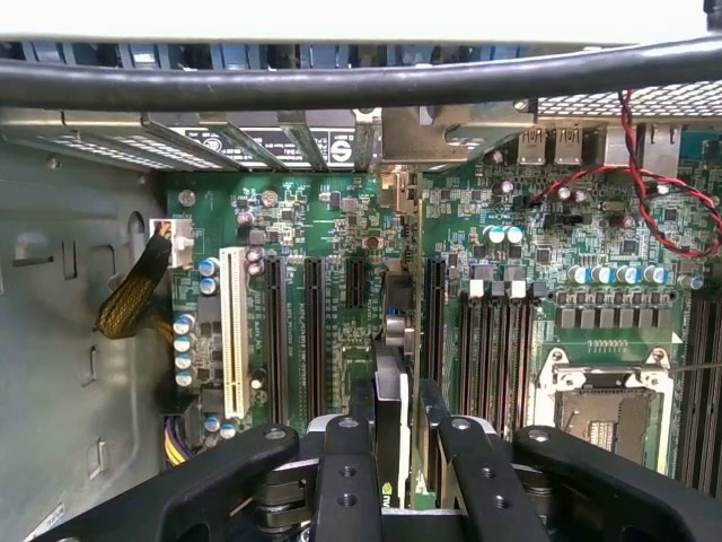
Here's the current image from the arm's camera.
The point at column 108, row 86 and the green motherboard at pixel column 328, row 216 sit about sixteen centimetres from each other.
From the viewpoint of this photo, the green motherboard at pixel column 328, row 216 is twenty-three centimetres away.
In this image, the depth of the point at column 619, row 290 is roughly twenty-three centimetres.
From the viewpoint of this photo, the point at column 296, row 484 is ten centimetres away.
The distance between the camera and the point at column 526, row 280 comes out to twenty-three centimetres.
